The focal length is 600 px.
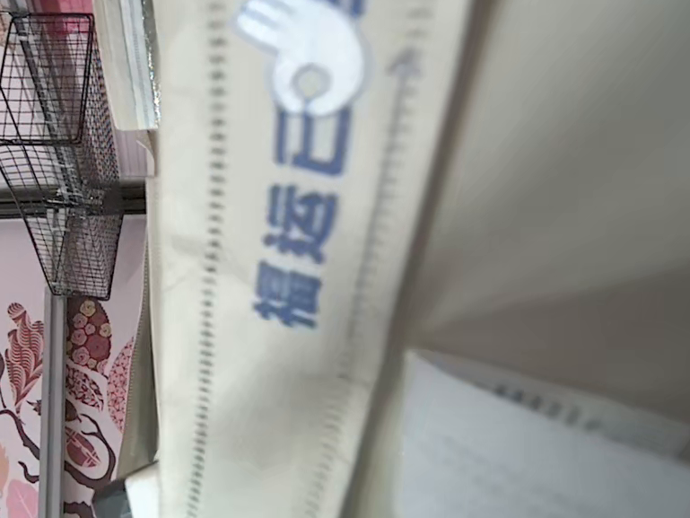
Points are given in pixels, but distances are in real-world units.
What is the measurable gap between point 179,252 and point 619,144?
0.180ft

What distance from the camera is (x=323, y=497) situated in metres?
0.101

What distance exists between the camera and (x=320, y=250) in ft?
0.277

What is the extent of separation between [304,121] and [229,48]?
0.012m

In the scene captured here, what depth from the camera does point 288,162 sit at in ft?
0.259

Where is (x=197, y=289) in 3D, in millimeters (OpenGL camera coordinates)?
(-23, -4, -93)

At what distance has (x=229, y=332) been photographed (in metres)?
0.094

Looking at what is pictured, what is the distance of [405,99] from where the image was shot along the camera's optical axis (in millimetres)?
71

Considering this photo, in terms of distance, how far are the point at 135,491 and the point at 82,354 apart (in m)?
0.719

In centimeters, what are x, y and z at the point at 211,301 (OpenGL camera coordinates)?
(-2.1, -0.6, -9.3)

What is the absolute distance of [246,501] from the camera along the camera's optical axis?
0.108m

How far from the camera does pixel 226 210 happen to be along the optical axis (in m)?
0.085

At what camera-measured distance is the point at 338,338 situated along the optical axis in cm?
9.0

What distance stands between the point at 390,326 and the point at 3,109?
0.762 m

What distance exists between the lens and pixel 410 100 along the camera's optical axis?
0.233 ft

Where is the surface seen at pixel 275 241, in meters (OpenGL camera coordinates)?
(-0.010, 0.002, -0.085)
